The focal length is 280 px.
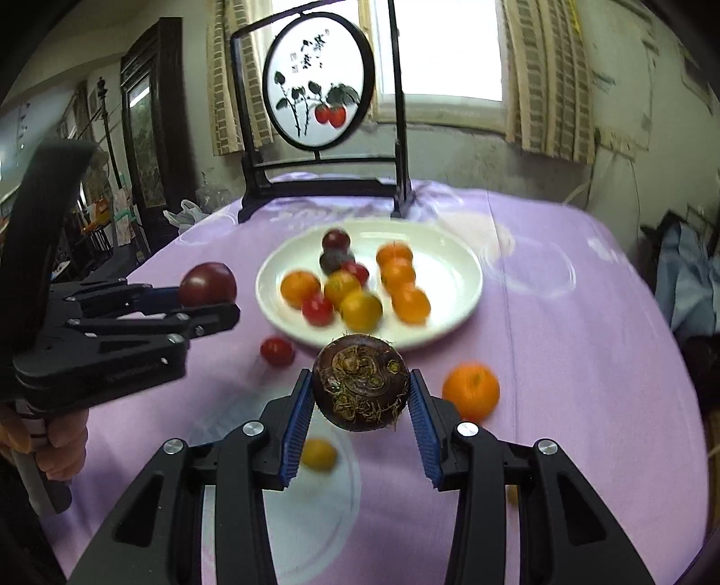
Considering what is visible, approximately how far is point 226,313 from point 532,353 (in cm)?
26.1

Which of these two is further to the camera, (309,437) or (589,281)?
(589,281)

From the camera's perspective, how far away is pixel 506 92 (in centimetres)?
70.1

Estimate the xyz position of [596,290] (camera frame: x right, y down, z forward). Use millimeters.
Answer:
(316, -22, 274)

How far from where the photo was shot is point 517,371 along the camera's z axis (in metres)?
0.22

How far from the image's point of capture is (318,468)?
16.9 centimetres

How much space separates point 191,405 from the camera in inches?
8.51

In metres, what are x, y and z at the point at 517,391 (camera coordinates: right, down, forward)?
(0.133, 0.073, 0.202)

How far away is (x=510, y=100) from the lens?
61.7cm

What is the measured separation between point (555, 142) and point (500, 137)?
25.2 centimetres

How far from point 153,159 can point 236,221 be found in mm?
1263

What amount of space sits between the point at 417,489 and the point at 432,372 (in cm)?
10.4

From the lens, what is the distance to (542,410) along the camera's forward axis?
0.18m

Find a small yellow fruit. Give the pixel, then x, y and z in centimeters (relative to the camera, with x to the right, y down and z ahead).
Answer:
[317,453], at (-3.0, 9.8, 16.6)

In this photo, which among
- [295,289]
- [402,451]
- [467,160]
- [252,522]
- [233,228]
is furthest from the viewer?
[467,160]

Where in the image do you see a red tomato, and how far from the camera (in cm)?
[276, 351], 23.8 cm

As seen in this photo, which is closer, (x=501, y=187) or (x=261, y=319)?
(x=261, y=319)

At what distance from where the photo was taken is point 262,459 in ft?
0.21

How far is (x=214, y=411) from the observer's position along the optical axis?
21.2 centimetres

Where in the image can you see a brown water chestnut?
(360, 386)

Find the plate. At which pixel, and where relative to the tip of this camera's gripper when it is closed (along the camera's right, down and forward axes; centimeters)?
(455, 266), offset (11.5, -8.7, 20.0)
